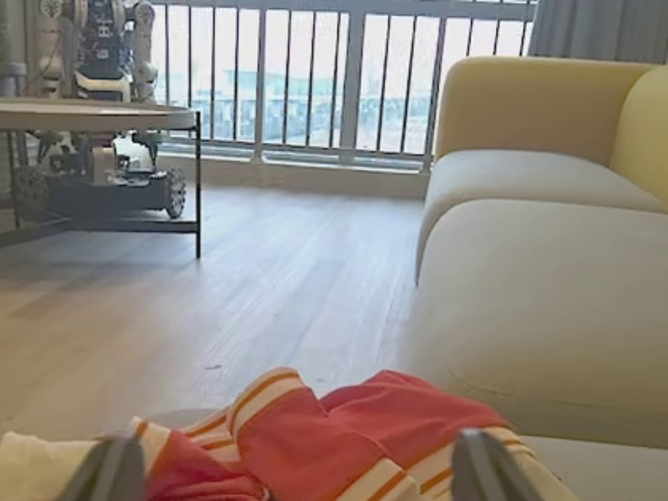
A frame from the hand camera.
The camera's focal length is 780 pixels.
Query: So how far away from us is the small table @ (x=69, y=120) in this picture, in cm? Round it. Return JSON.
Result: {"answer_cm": 209}
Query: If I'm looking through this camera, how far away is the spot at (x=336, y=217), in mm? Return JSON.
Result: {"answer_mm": 3386}
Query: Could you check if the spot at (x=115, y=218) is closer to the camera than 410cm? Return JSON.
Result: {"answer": true}
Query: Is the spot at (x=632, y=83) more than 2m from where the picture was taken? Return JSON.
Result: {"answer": true}
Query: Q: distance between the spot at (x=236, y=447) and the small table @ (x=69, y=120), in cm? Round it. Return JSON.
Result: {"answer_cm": 191}
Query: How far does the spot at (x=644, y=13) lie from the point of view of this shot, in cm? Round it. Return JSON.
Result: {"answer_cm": 367}
